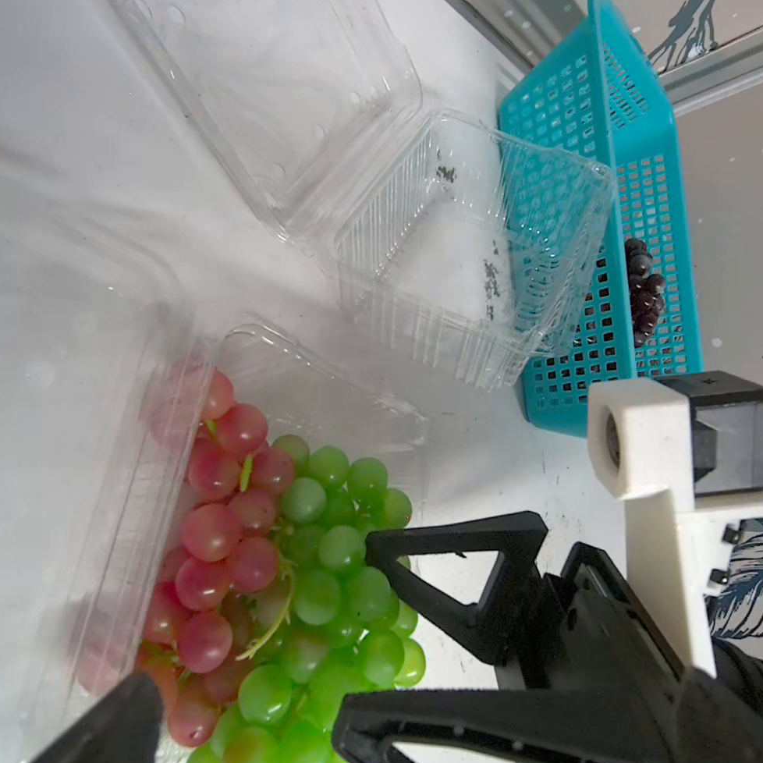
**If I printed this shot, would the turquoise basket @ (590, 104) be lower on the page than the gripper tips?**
No.

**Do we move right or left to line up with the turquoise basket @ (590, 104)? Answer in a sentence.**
It's right for the turquoise basket.

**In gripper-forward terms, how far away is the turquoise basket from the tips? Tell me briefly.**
Close to 38.6 cm.

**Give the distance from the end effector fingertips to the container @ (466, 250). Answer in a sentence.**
The fingertips are 36.1 cm from the container @ (466, 250).

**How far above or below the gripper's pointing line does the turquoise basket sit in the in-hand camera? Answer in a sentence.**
Shift 9.2 cm up to line up.

